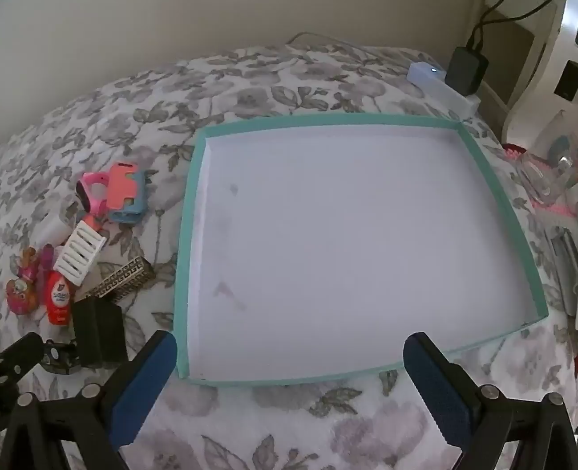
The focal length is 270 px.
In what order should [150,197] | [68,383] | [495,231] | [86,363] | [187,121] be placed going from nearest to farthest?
[86,363]
[68,383]
[495,231]
[150,197]
[187,121]

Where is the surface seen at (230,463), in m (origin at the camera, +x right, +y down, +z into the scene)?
(-0.041, 0.156, 0.137)

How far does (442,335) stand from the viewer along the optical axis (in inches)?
6.83

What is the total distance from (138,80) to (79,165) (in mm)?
226

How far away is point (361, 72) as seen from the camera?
1.171 feet

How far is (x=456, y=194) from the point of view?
23.6cm

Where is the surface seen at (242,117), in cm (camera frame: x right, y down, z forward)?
(-5.5, -14.0, 30.2)

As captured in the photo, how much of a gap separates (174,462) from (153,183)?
26.3cm

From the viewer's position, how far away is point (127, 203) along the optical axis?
0.230m

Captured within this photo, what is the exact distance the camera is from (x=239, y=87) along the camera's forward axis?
344mm

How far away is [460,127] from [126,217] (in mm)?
371

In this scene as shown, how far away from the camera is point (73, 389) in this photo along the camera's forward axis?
160 millimetres

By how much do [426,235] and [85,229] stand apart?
294 millimetres

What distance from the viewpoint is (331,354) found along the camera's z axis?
0.174m

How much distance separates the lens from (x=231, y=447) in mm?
144

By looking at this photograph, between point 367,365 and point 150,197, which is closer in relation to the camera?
point 367,365

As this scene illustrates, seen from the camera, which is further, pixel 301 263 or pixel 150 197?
pixel 150 197

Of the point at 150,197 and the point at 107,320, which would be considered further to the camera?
the point at 150,197

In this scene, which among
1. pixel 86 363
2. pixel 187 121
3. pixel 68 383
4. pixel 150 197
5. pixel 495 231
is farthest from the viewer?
pixel 187 121

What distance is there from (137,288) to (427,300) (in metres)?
0.239

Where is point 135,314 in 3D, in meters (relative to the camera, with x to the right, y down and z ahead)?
(-0.129, 0.065, 0.196)

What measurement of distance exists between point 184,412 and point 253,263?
0.418 ft

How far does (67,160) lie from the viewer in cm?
31.3
